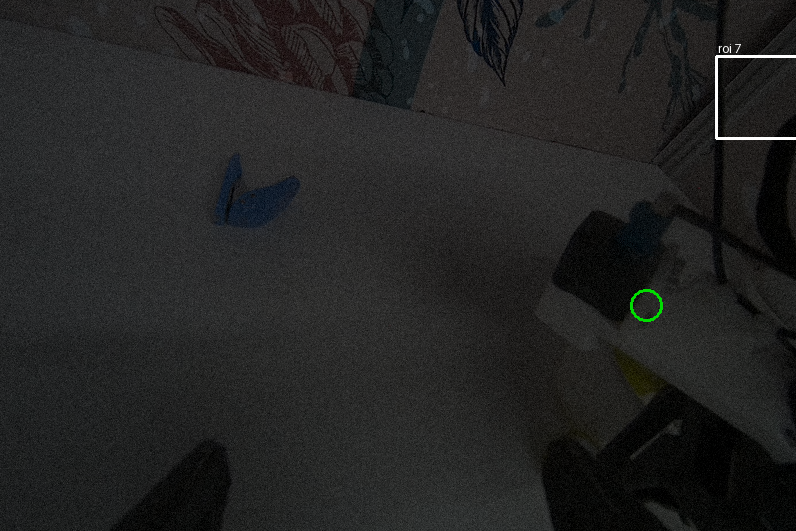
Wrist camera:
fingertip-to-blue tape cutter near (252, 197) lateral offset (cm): left: 9.5
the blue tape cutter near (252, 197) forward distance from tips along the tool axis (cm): 19.1
